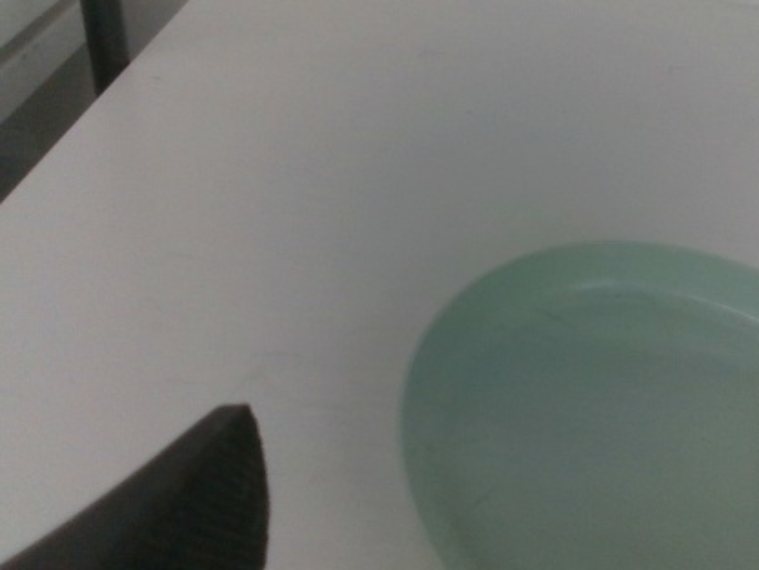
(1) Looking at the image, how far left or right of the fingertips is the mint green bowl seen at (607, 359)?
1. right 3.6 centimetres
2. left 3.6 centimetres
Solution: 1.
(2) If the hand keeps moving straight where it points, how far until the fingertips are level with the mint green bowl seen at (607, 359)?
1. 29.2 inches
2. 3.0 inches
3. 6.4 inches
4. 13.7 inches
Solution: 3.
